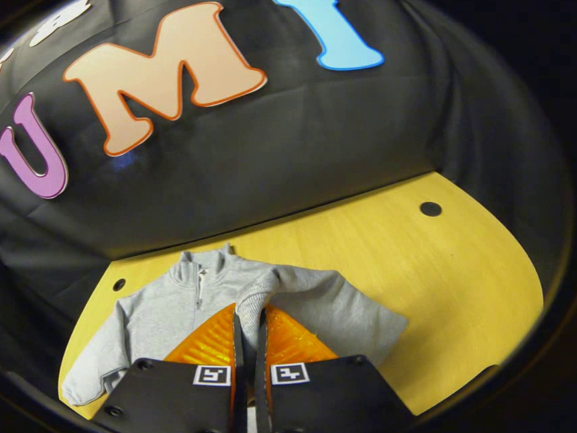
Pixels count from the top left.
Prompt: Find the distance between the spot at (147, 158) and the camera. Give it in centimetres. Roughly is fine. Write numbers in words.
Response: Thirty-seven centimetres

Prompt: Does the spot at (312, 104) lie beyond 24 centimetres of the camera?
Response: Yep

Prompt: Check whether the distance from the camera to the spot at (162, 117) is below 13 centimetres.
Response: Nope

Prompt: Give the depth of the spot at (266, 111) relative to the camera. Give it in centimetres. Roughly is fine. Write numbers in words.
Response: Thirty-eight centimetres

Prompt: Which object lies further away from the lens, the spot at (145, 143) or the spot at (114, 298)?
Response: The spot at (114, 298)

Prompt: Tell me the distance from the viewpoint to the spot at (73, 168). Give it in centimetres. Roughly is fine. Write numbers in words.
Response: Thirty-one centimetres

